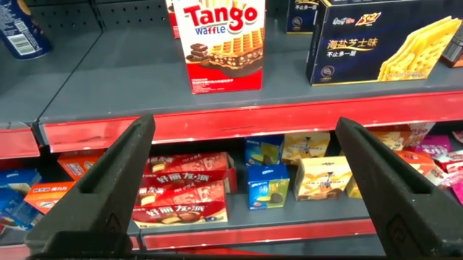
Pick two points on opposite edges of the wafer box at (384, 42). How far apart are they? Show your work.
True size ≈ 15.9 cm
Edge pixels: (312, 42), (448, 42)
Size in the image = 448 − 312 = 136 px
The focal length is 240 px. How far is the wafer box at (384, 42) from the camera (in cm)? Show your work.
Depth = focal length × true size / size in the image = 240 × 15.9 / 136 = 28.1 cm
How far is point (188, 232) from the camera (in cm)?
54.6
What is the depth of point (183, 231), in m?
0.544
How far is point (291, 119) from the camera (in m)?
0.294
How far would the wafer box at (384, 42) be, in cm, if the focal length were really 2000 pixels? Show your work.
Depth = focal length × true size / size in the image = 2000 × 15.9 / 136 = 233.8 cm
